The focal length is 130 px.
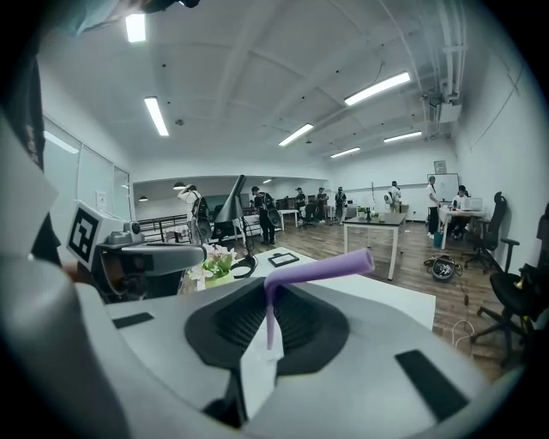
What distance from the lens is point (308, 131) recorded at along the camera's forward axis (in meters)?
3.870

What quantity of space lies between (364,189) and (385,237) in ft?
8.667

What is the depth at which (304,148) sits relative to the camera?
529.7 cm

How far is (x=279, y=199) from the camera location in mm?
5681

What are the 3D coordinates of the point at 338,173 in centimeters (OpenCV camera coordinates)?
(292.9, -198.8, 543.9)

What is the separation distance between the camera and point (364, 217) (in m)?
1.906

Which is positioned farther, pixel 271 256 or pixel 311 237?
pixel 311 237

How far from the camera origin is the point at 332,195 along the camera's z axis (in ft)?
18.407

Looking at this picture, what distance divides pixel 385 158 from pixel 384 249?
3795 mm

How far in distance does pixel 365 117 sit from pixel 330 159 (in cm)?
281.0

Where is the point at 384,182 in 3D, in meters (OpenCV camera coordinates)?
(4.207, -1.326, 3.988)

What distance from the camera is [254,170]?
448.3 cm

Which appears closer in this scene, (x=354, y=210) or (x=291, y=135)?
(x=291, y=135)

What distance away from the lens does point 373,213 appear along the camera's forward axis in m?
1.875

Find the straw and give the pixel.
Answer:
(322,267)

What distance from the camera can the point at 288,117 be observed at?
328.6 centimetres

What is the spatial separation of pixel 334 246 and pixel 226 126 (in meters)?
4.482

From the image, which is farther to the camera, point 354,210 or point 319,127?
point 354,210
